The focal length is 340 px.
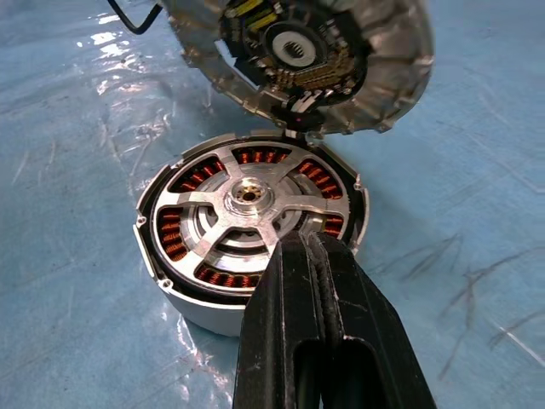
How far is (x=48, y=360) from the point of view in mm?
138

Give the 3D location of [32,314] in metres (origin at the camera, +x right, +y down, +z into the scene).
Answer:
(-0.109, 0.049, 0.152)

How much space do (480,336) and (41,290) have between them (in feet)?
0.632

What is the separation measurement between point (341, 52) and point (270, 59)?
0.098 feet

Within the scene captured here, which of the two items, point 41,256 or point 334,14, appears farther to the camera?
point 41,256

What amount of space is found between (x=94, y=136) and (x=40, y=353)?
0.511 feet

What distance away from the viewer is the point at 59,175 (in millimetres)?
216

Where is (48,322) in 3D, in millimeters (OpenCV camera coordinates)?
(-99, 52, 149)

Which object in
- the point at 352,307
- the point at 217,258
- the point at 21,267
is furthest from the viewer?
the point at 21,267

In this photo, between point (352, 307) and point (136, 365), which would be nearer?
point (352, 307)

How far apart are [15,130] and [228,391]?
25.8cm

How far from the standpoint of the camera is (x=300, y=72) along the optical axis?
0.129m

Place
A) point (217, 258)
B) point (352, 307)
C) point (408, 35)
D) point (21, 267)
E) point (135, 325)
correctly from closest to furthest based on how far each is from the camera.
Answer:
point (352, 307), point (408, 35), point (217, 258), point (135, 325), point (21, 267)

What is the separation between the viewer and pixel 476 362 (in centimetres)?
12.0

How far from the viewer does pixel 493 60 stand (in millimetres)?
262

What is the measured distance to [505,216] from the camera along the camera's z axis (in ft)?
0.527

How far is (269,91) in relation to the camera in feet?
0.468

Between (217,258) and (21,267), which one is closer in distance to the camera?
(217,258)

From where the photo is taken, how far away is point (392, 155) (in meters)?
0.197

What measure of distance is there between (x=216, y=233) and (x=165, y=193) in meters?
0.030

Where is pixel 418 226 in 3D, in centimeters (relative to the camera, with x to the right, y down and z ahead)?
(7.1, 0.9, 16.2)

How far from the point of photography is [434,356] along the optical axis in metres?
0.123

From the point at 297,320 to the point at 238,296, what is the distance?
0.160 feet
